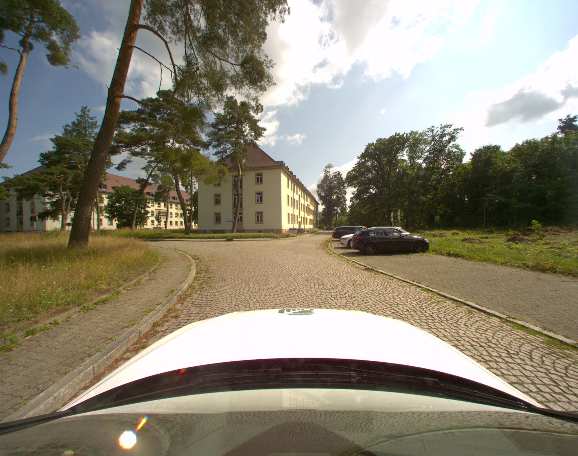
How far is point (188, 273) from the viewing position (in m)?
7.04

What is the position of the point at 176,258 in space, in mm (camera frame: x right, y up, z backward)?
(-5643, -1513, -10483)

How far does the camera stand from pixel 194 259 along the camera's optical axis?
10.7 metres

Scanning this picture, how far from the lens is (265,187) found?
1530 inches

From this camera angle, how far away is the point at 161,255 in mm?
10978

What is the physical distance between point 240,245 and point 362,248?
9944 mm

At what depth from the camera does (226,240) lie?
82.6ft

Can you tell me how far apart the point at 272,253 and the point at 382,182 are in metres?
53.0

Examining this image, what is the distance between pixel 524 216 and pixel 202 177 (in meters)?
55.0

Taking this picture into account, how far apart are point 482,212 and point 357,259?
51766 mm

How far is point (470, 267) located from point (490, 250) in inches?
165

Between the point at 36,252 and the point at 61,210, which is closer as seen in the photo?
the point at 36,252

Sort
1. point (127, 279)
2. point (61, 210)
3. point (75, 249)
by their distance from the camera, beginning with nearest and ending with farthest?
point (127, 279)
point (75, 249)
point (61, 210)

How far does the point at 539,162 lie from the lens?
3444 centimetres

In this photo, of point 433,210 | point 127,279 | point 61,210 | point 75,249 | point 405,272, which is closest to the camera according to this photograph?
point 127,279

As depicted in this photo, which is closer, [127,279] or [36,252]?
[127,279]

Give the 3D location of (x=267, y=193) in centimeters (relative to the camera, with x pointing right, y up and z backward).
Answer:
(-467, 595, -3874)

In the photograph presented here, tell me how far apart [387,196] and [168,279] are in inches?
1822

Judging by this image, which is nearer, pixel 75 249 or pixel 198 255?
pixel 75 249

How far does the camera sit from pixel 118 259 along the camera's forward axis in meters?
7.60

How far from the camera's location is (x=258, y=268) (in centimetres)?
801

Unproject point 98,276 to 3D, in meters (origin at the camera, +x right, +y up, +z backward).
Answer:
(-4.68, -1.19, -5.20)

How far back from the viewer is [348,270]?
297 inches
